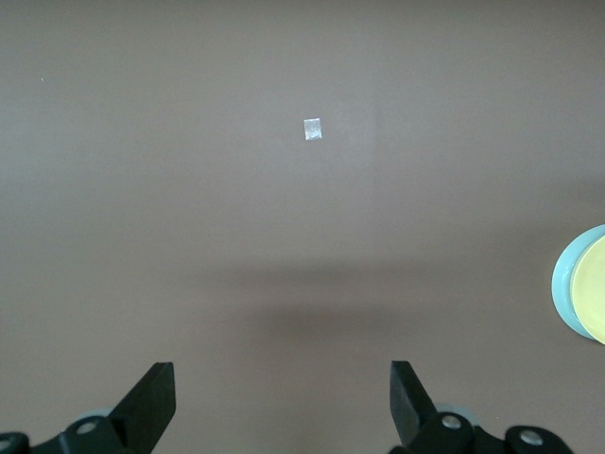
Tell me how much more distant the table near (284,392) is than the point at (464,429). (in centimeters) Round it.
49 cm.

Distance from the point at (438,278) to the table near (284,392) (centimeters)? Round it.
About 31 cm, straight-line.

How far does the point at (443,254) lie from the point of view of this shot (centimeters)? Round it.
I'd estimate 55 cm.

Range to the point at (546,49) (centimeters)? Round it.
About 51 cm from the camera.

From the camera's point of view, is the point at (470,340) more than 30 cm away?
Yes

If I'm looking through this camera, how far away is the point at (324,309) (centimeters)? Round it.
57 cm or so.

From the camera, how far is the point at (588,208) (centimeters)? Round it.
Depth: 53 cm.

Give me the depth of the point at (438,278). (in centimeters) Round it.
Looks like 56 cm.

